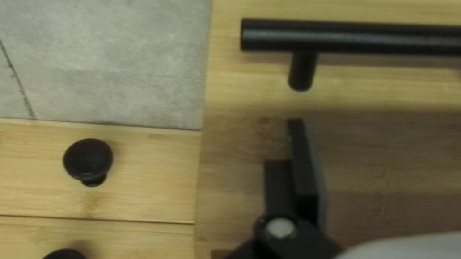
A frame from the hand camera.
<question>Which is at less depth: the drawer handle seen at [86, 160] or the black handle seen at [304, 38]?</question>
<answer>The black handle</answer>
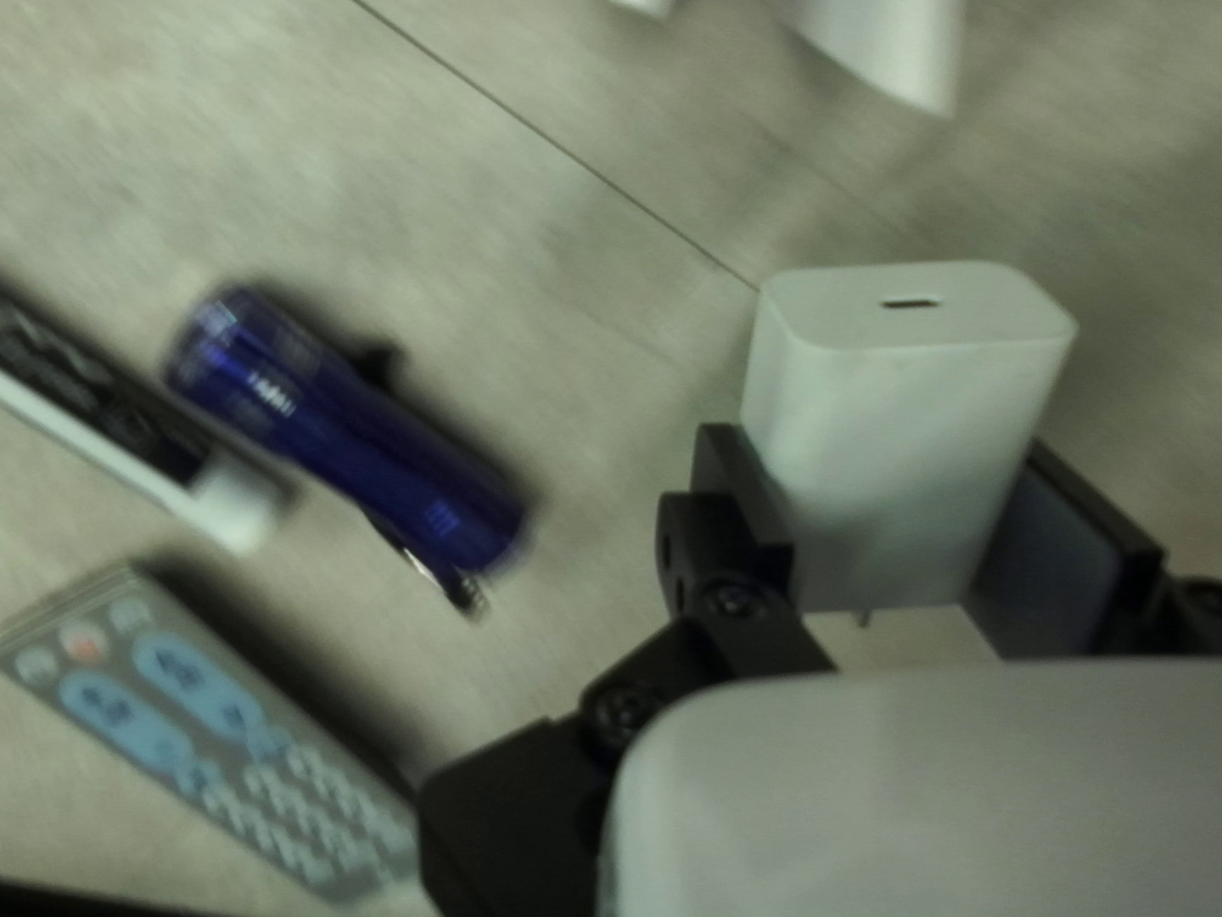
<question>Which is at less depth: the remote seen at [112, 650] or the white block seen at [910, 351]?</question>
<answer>The white block</answer>
